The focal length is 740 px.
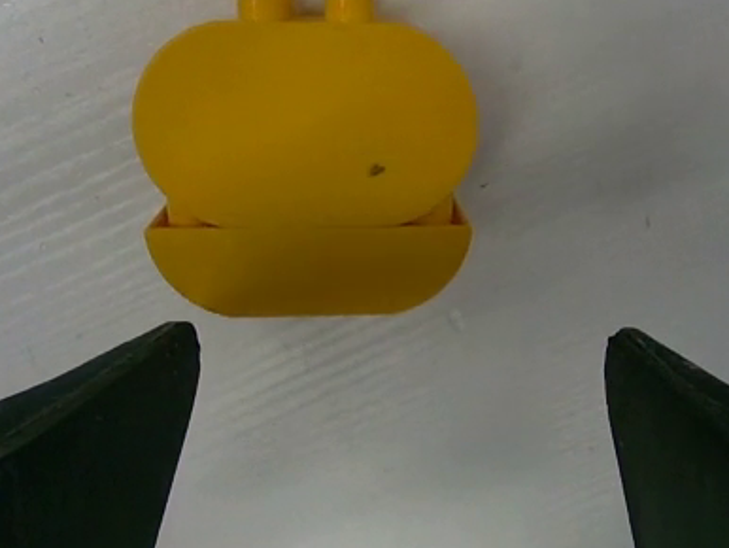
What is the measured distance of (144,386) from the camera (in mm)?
127

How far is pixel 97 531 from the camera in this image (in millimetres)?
110

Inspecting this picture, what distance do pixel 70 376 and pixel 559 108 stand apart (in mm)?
116

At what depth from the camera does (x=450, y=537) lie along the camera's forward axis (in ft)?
0.700

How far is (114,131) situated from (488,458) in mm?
127

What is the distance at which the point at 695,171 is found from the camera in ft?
0.570

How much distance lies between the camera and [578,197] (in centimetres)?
17.5

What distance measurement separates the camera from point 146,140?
0.447 feet

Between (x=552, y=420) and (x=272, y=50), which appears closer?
(x=272, y=50)

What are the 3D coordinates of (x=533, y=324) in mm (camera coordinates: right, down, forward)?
(44, 13, 188)

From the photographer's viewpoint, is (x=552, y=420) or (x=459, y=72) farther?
(x=552, y=420)

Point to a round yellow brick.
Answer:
(308, 180)

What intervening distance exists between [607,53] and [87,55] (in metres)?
0.113

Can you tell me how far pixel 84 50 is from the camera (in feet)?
0.520

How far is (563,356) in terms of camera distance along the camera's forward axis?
19.2 cm

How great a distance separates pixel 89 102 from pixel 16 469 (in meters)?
0.096

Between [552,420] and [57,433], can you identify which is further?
[552,420]

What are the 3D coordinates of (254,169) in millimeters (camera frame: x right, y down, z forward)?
(-20, -19, 138)
